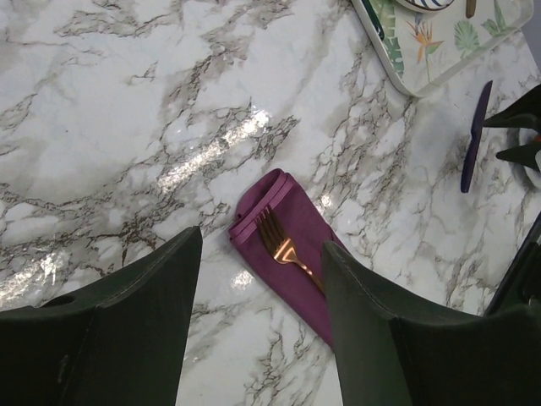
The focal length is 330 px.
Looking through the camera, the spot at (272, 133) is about 13.1 inches away.
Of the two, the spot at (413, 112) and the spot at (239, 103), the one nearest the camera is the spot at (239, 103).
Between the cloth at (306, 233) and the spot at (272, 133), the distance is 4.1 inches.
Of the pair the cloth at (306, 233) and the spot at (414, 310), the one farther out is the cloth at (306, 233).
